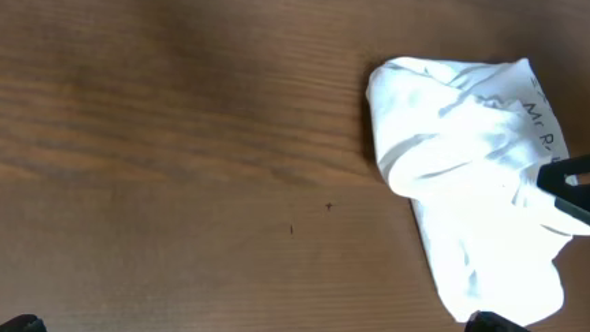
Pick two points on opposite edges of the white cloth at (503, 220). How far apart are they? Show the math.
Physical size ≈ 23.3 cm
Opposite edges: (428, 61), (548, 314)
Size in pixels = √((548 − 428)² + (314 − 61)²) = 280 px
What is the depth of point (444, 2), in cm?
44.2
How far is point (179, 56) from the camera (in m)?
0.346
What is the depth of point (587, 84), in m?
0.483
